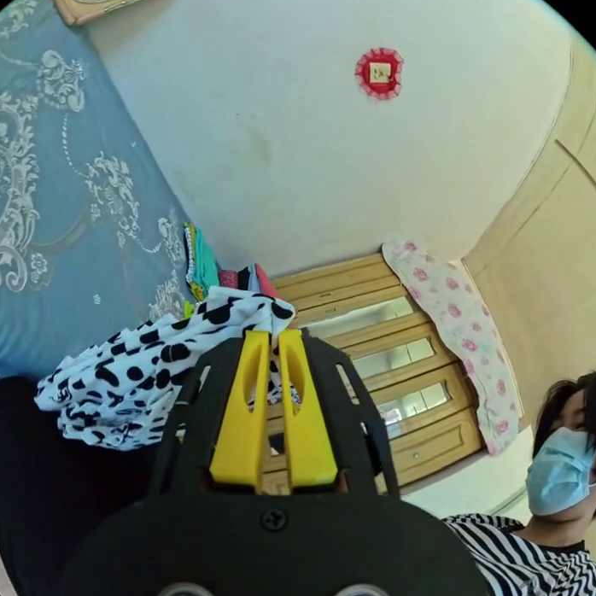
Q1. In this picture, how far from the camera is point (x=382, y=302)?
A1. 230.1 centimeters from the camera.

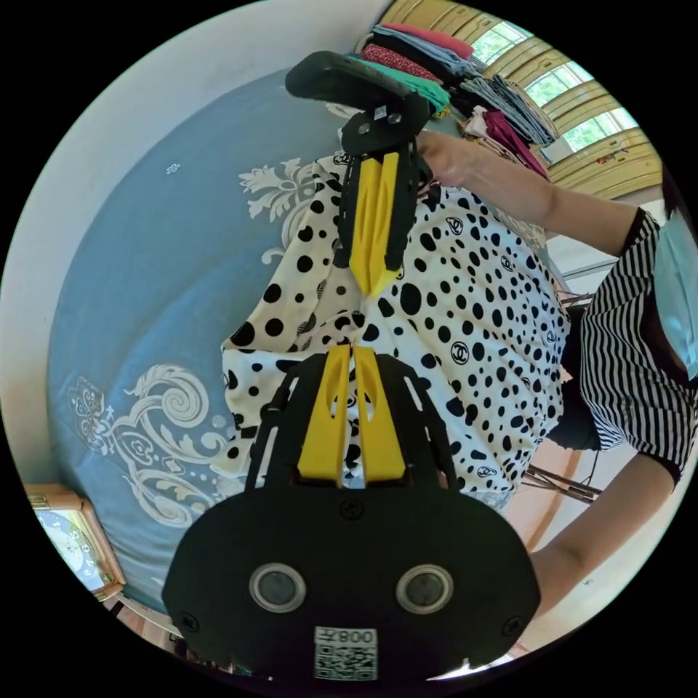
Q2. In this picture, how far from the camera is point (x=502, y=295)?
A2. 36.9 centimeters from the camera.

